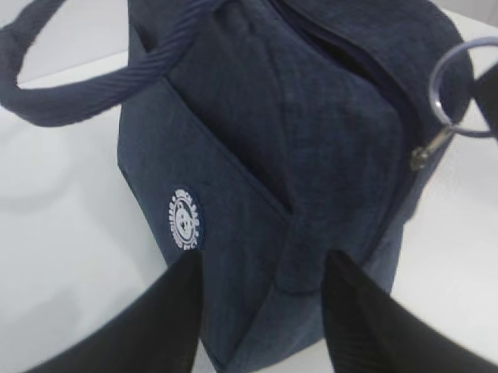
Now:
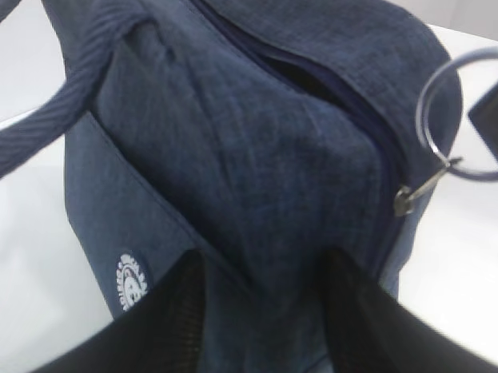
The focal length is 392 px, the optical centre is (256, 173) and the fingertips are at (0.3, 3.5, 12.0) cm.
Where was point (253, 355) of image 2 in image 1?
[284, 266]
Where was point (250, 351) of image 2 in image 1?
[282, 262]
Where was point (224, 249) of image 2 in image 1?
[268, 184]
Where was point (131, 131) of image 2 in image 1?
[196, 87]
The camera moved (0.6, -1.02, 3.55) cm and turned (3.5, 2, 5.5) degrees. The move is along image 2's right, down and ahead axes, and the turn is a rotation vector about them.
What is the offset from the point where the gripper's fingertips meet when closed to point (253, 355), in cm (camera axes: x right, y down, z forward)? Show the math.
Match in image 1: (284, 266)
Lens distortion: small
Without the rotation = (284, 266) rotated by (-3.5, -2, -5.5) degrees = (281, 289)
Parallax in y = 289 - 355 = -66 px
Pixels from centre = 289 - 173 = 116 px
Depth = (focal length * move down - pixels from centre * move ahead) / parallax = (392 * (-1.02) - 116 * 3.55) / (-66) = (-399.84 - 411.8) / (-66) = -811.64 / (-66) = 12.3 cm
Right of the camera = (x - centre x) * depth / focal length = (253 - 256) * 12.3 / 392 = -0.1 cm
Down from the camera = (y - centre y) * depth / focal length = (355 - 173) * 12.3 / 392 = 5.7 cm
From the fingertips = (right, down, depth) - fingertips = (-0.1, 5.7, 12.3) - (0.3, 3.5, 12.0) = (-0.4, 2.2, 0.3) cm
Between the fingers? no
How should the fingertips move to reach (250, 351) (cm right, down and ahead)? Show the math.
Match in image 1: (282, 262)
Lens distortion: small
Without the rotation = (282, 262) rotated by (-3.5, -2, -5.5) degrees = (278, 285)
Parallax in y = 285 - 351 = -66 px
Pixels from centre = 285 - 173 = 112 px
Depth = (focal length * move down - pixels from centre * move ahead) / parallax = (392 * (-1.02) - 112 * 3.55) / (-66) = (-399.84 - 397.6) / (-66) = -797.44 / (-66) = 12.1 cm
Right of the camera = (x - centre x) * depth / focal length = (250 - 256) * 12.1 / 392 = -0.2 cm
Down from the camera = (y - centre y) * depth / focal length = (351 - 173) * 12.1 / 392 = 5.5 cm
From the fingertips = (right, down, depth) - fingertips = (-0.2, 5.5, 12.1) - (0.3, 3.5, 12.0) = (-0.5, 2.0, 0.1) cm
Between the fingers? no
